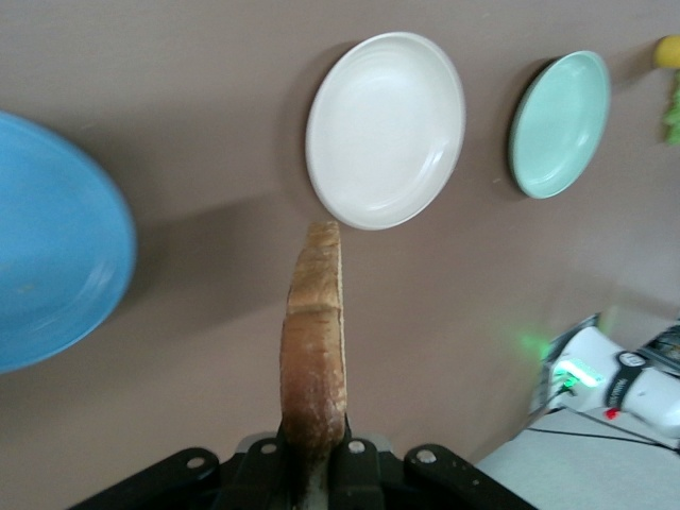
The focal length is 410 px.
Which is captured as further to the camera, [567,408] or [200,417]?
[567,408]

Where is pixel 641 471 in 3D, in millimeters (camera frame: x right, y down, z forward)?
(649, 461, 891)

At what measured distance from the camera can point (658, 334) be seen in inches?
50.45

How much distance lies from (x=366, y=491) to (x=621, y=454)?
1.11 metres

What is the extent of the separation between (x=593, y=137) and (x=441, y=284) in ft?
1.08

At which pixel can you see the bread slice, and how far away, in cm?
(316, 340), 12.1 cm

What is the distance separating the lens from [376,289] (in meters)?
0.54

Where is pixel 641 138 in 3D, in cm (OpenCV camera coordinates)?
(55.0, -22.4, 75.3)

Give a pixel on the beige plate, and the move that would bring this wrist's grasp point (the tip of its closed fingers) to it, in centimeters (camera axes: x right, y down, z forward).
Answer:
[386, 128], offset (5.6, -20.3, 27.4)

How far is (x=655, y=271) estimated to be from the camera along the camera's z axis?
105.5 cm

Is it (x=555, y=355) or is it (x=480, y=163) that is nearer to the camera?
(x=480, y=163)

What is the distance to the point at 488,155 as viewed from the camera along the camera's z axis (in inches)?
21.86

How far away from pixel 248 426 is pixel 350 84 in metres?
0.42

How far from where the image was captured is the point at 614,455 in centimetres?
92.3

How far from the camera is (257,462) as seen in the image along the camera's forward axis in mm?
109

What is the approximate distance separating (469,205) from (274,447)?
51.3cm

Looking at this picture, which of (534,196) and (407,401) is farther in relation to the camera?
(407,401)

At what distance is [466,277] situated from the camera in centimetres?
63.7

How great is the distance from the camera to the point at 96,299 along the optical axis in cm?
35.0
